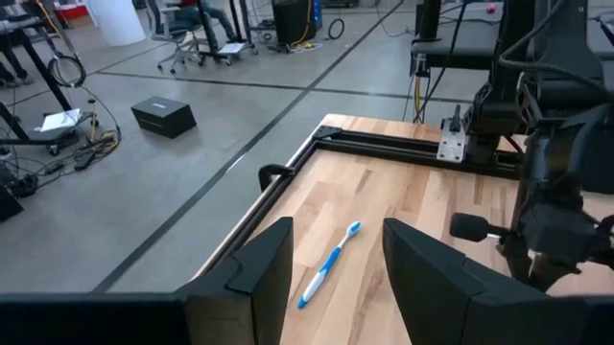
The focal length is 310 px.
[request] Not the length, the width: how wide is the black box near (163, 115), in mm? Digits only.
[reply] 322
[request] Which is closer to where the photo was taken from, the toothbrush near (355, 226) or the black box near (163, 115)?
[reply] toothbrush
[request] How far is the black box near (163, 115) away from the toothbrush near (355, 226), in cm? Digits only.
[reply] 250.8
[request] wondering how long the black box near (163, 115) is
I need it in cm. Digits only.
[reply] 58.7
